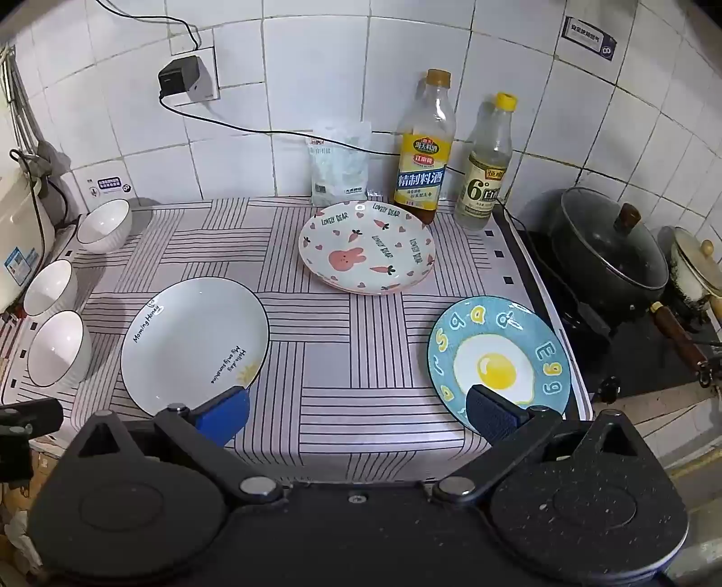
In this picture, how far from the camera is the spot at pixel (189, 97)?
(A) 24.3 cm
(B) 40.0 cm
B

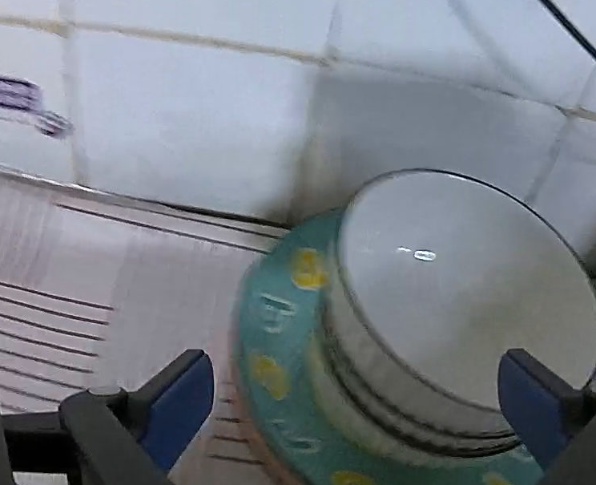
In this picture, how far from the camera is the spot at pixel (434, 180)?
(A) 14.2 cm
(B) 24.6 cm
B

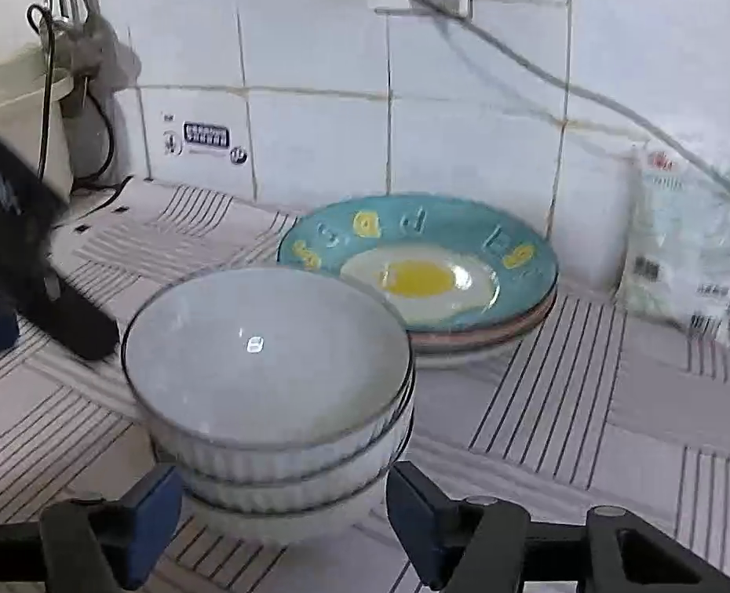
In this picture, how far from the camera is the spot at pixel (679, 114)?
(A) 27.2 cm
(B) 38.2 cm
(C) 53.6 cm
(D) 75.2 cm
B

